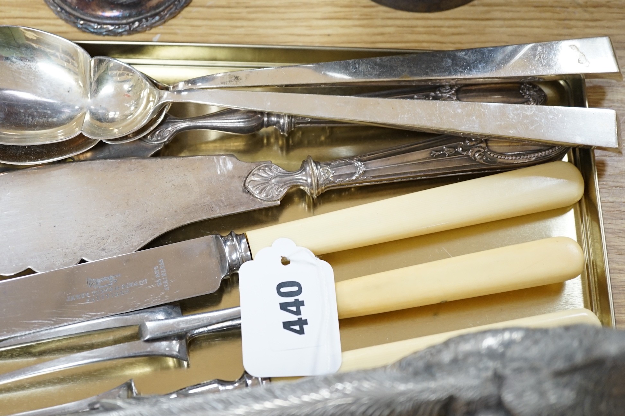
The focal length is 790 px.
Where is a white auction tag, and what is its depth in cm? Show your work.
Pixel: (289, 314)
Edge pixels: (279, 238), (296, 374)
Size in pixels = √((296 − 279)² + (374 − 238)²) = 137 px
True size ≈ 4.7 cm
Depth = focal length × true size ÷ size in pixels = 790 × 4.7 ÷ 137 = 27.1 cm
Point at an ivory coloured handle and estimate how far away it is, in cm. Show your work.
Pixel: (431, 210)
Edge pixels: (249, 244), (582, 181)
Size in pixels = √((582 − 249)² + (244 − 181)²) = 339 px
True size ≈ 12.1 cm
Depth = focal length × true size ÷ size in pixels = 790 × 12.1 ÷ 339 = 28.2 cm
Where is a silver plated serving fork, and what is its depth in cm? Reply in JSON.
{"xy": [126, 102], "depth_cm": 30.9}
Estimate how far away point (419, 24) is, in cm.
33.4
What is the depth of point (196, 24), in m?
0.338
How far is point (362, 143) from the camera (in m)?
0.313
